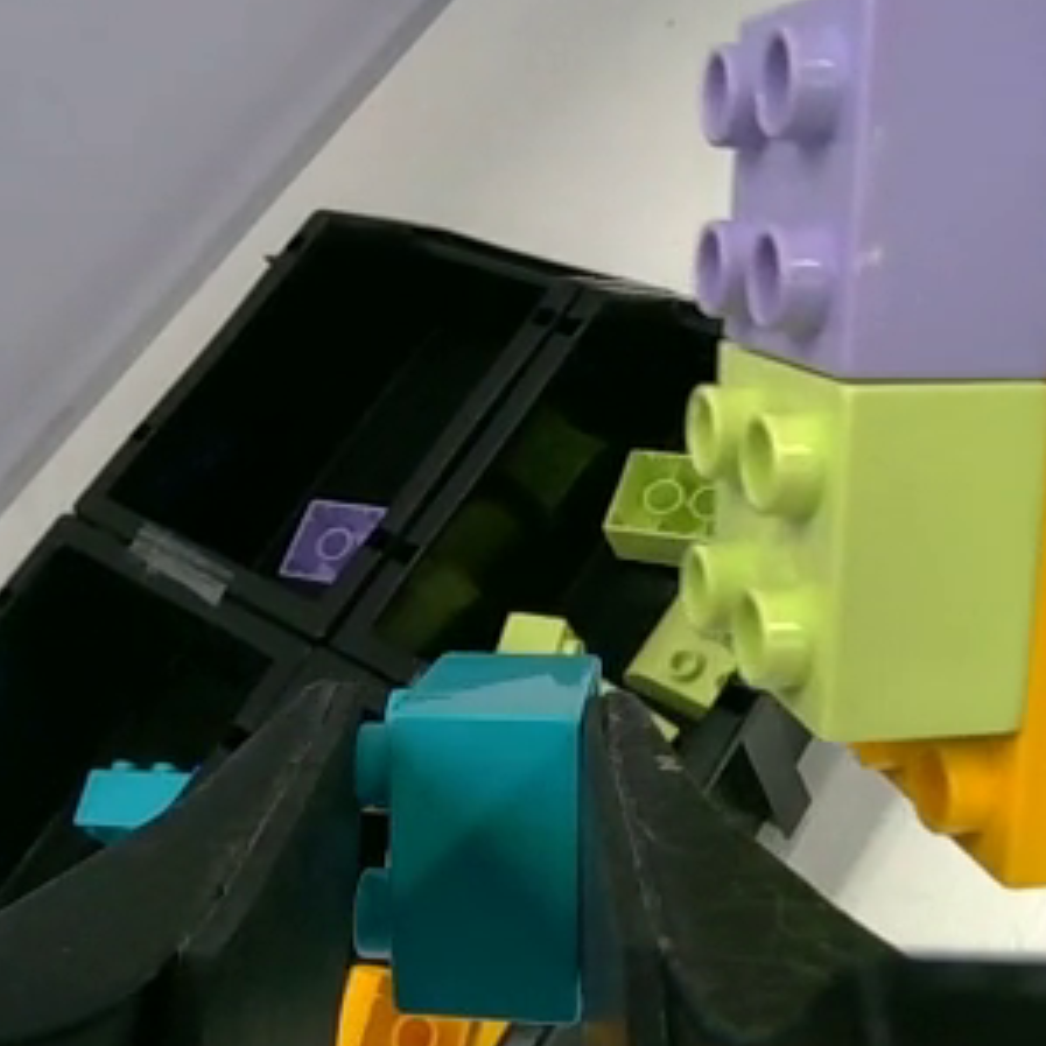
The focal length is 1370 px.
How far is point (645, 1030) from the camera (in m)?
0.073
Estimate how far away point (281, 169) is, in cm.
66.4
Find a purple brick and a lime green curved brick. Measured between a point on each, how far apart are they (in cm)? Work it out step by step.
Purple brick: pixel (900, 110), depth ≈ 10.4 cm
Lime green curved brick: pixel (862, 578), depth ≈ 11.3 cm
Difference across the image ≈ 3.6 cm
Depth difference = 11.3 − 10.4 = 0.9 cm
Total distance = √(difference across the image² + depth difference²) = √(3.6² + 0.9²) = 3.7 cm
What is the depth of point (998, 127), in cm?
10.5
